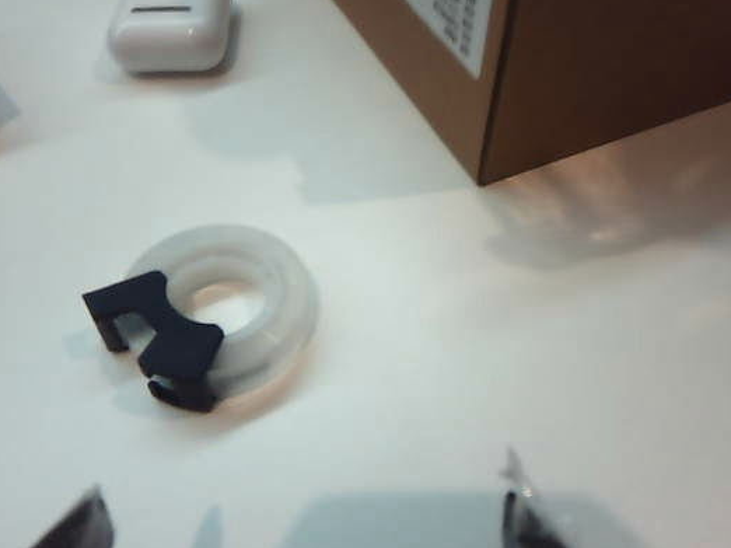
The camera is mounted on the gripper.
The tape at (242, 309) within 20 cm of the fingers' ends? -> Yes
